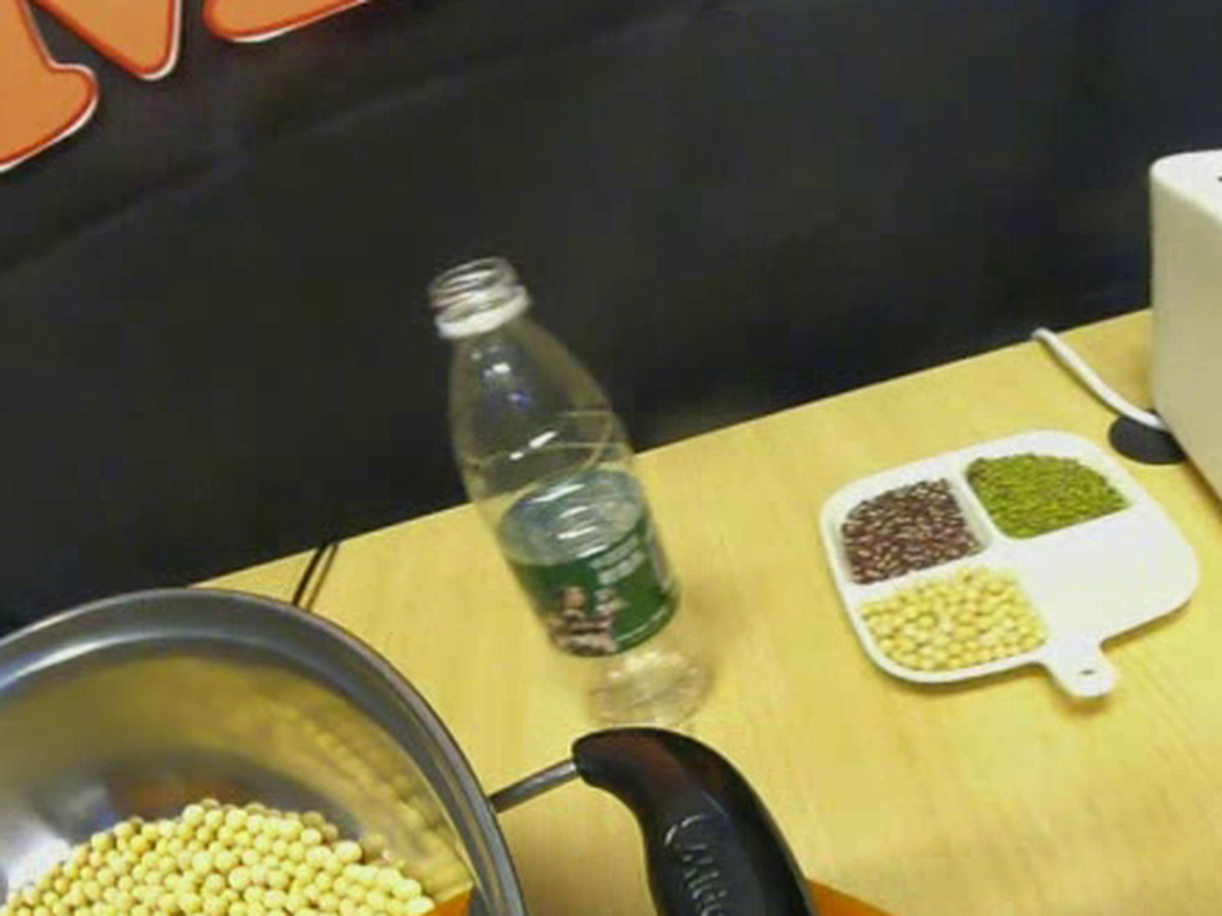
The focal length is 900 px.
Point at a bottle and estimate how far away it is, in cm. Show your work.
Position in the image: (544, 455)
Edge pixels: (488, 521), (633, 471)
Size in pixels = √((633 − 488)² + (521 − 471)²) = 153 px
True size ≈ 5.7 cm
Distance = focal length × true size / size in pixels = 900 × 5.7 / 153 = 33.5 cm
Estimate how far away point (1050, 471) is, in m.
0.426
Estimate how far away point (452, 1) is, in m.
0.466
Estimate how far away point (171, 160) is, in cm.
49.3
